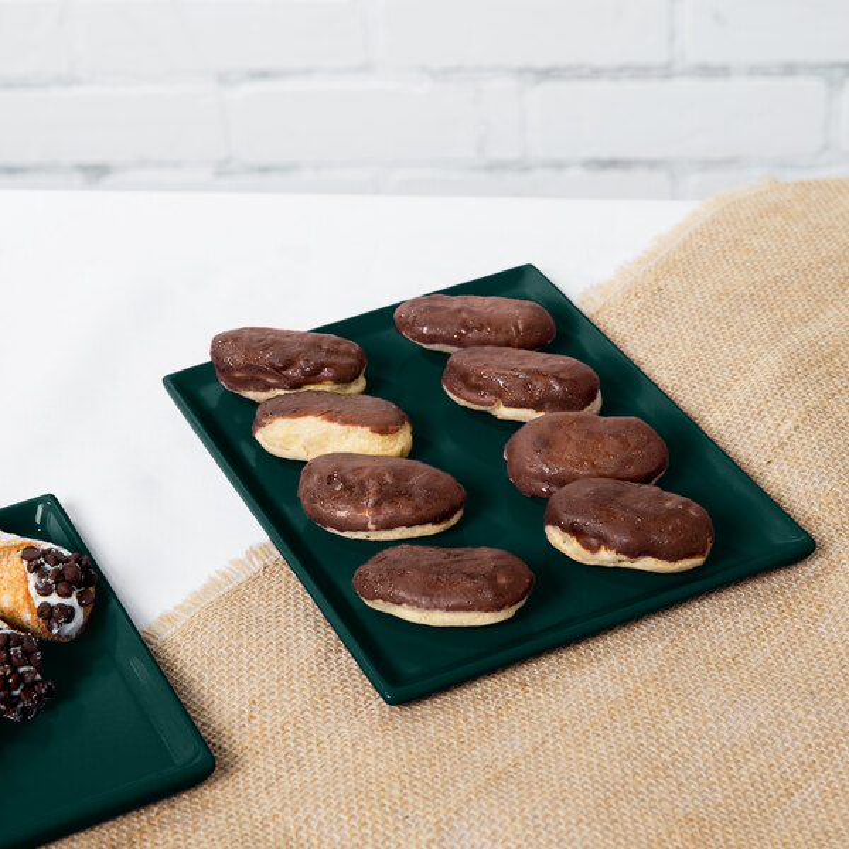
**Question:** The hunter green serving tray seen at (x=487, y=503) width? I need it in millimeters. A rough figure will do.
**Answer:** 203 mm

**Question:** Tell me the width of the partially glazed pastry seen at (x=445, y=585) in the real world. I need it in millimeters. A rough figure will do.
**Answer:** 35 mm

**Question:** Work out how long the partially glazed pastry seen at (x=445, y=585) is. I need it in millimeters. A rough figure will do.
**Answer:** 81 mm

